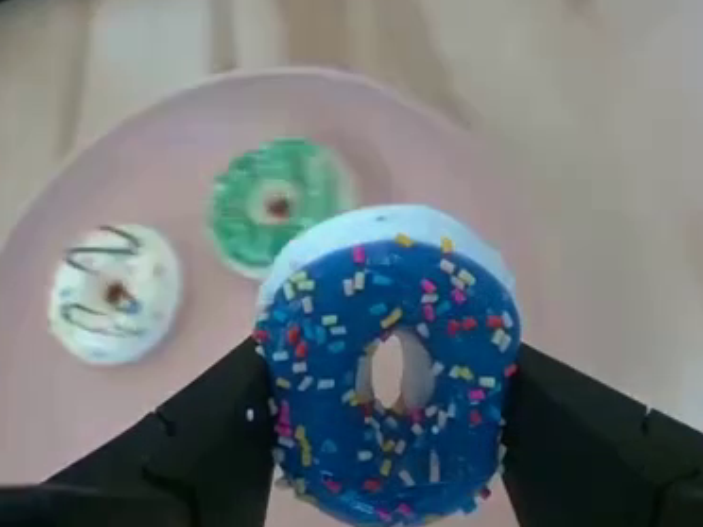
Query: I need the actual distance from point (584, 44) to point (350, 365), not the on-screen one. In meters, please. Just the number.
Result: 0.169
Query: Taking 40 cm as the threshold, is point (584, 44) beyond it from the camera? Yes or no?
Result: No
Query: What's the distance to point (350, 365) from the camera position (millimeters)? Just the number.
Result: 89
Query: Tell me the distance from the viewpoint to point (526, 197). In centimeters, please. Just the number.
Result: 19.7
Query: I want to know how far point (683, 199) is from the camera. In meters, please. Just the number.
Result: 0.184
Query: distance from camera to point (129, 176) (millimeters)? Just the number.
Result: 214
